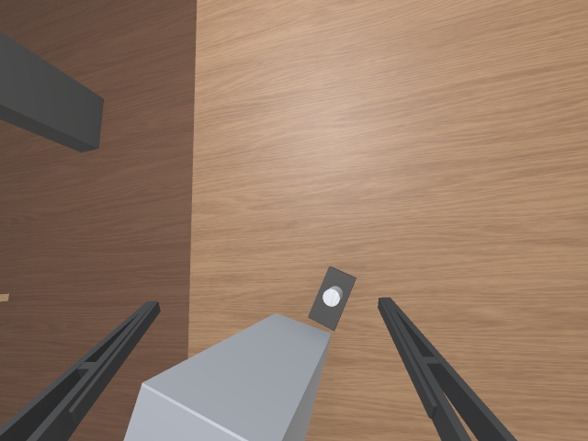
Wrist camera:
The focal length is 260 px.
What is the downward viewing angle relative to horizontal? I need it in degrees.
About 72°
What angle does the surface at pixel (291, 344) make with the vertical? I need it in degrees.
About 0°
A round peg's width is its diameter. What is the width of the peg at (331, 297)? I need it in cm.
About 1.6 cm
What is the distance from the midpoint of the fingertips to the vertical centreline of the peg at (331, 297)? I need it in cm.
About 1.6 cm
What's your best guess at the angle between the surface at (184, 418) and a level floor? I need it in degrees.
About 0°
